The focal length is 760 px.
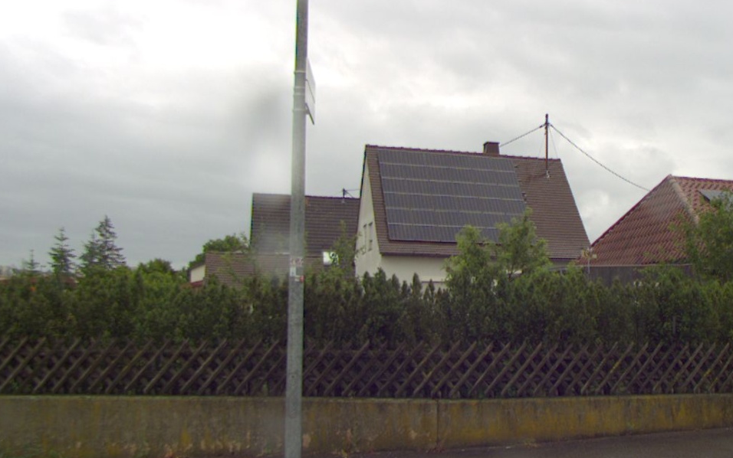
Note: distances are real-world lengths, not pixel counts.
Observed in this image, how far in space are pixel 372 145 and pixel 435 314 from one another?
26360 millimetres

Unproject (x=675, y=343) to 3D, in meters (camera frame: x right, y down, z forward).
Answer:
(3.52, 1.24, 8.30)

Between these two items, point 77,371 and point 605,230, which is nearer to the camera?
point 77,371

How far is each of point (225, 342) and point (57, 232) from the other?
3628 cm

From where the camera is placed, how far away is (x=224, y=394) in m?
8.48

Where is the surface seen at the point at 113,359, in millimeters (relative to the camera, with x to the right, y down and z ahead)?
(-2591, 1311, 8146)

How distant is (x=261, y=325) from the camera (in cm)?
830

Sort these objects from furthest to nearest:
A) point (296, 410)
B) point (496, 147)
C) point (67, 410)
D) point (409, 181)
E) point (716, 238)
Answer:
1. point (496, 147)
2. point (409, 181)
3. point (716, 238)
4. point (67, 410)
5. point (296, 410)

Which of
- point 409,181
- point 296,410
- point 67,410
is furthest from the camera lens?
point 409,181

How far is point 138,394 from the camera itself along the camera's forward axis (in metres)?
7.98

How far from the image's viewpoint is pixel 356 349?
25.8ft

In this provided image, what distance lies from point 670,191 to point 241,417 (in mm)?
16838

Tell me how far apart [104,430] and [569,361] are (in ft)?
16.0

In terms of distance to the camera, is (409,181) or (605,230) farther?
(409,181)

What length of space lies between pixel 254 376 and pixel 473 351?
2.28 meters

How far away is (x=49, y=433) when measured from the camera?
7.98 metres

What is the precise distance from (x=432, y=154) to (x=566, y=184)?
6308 millimetres

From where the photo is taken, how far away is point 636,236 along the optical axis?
70.6ft

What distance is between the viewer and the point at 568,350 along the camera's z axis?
8034 millimetres

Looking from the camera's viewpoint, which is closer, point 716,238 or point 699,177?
point 716,238

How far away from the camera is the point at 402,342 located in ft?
25.6

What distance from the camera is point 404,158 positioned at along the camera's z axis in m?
33.8

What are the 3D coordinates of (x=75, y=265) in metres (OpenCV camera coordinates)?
(-14.82, 1.86, 41.00)
